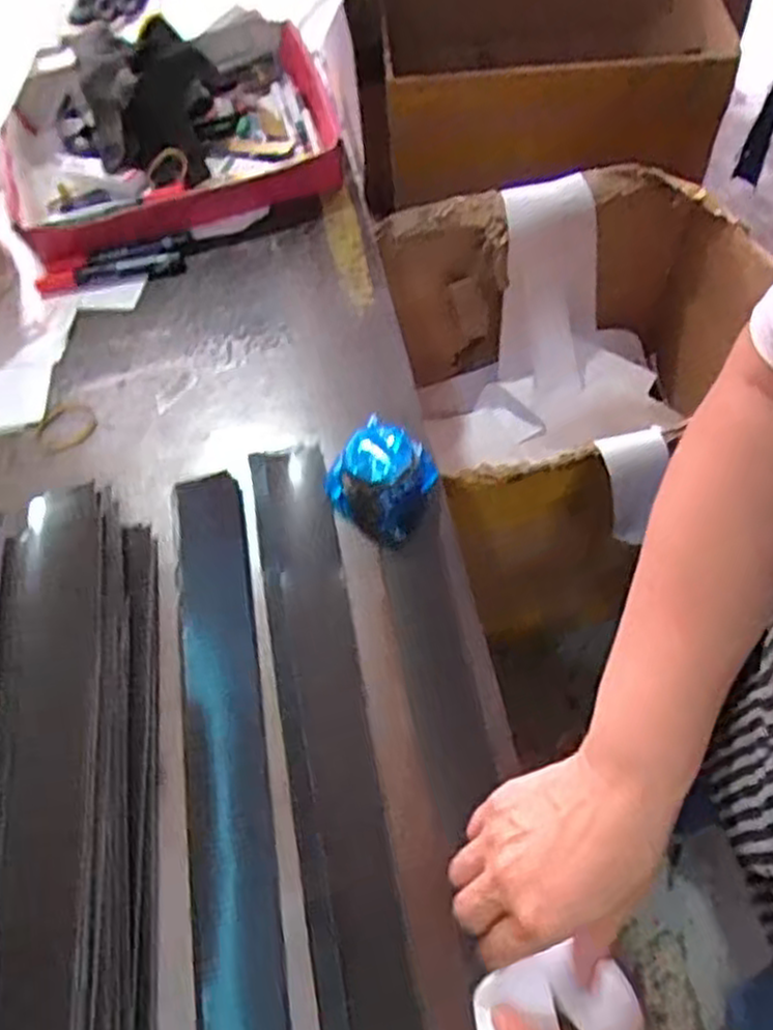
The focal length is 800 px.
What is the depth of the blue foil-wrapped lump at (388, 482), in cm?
59.6
